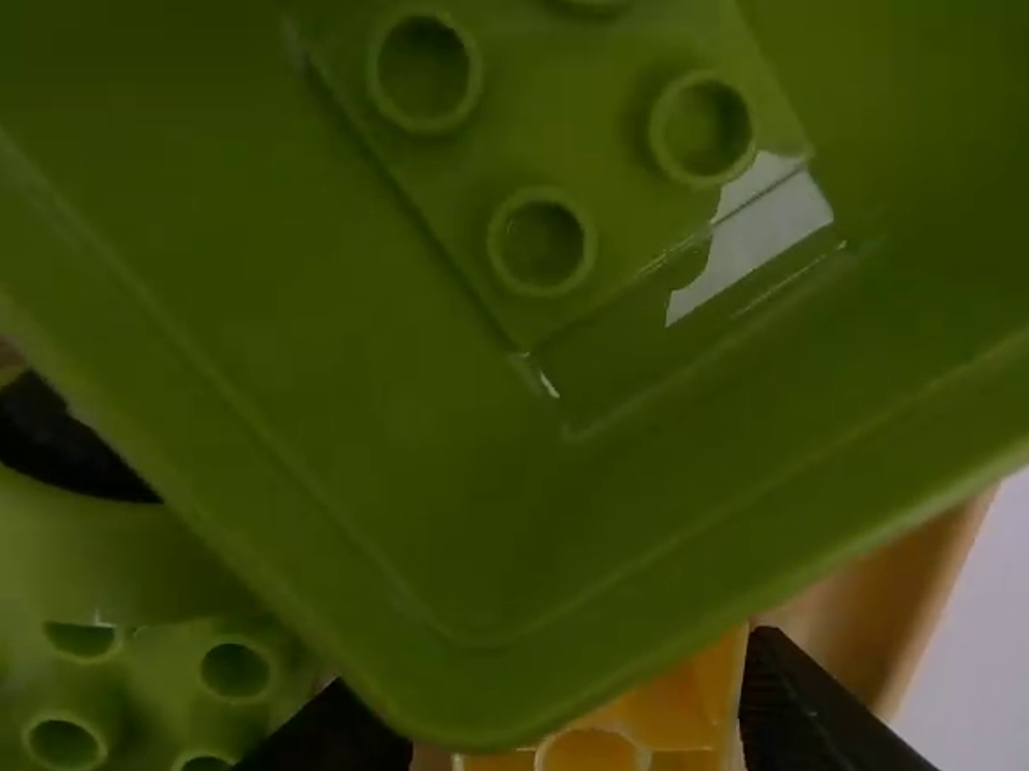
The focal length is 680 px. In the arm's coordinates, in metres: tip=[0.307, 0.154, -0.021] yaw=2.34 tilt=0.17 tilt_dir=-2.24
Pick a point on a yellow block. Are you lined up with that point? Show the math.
Yellow block: at (590, 768)
Spot straight below the gripper: (572, 672)
Offset right in the picture ≈ 0.003 m
Offset up in the picture ≈ -0.003 m
Picture right, in the arm's axes = (cos(yaw), sin(yaw)) = (cos(2.34), sin(2.34)) = (-0.696, 0.718)
Picture up, in the arm's axes = (-sin(yaw), cos(yaw)) = (-0.718, -0.696)
Move = offset right · picture right + offset up · picture up = 0.003 · (-0.696, 0.718) + (-0.003) · (-0.718, -0.696) = (0.000, 0.004) m
Goal = tip + move = (0.307, 0.154) + (0.000, 0.004) = (0.307, 0.158) m
Distance to move = √(0.000² + 0.004²) = 0.004 m
Lined up (within 0.02 m)? 0.004 < 0.02, so yes
